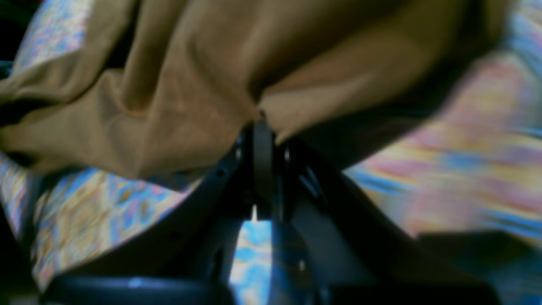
Prompt: What depth would a depth sensor at the camera report for pixel x=387, y=190? Reply in plain English.
Response: 10.0 cm, roughly.

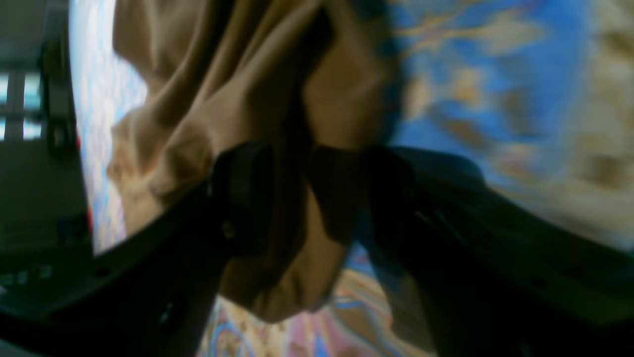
Prompt: What depth would a depth sensor at the camera report for pixel x=505, y=140? Reply in plain English.
Response: 7.7 cm, roughly.

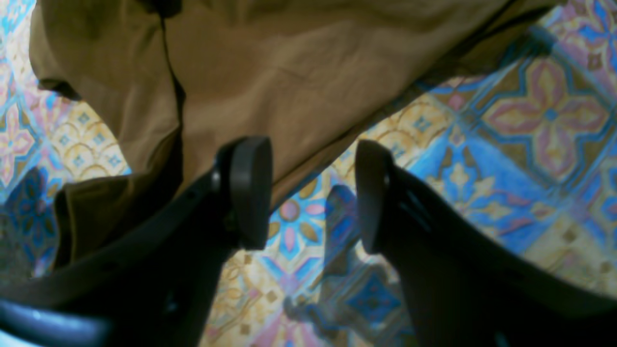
Prompt: What depth would a depth sensor at the camera report for pixel x=198, y=91? Reply in plain English.
Response: 22.8 cm, roughly.

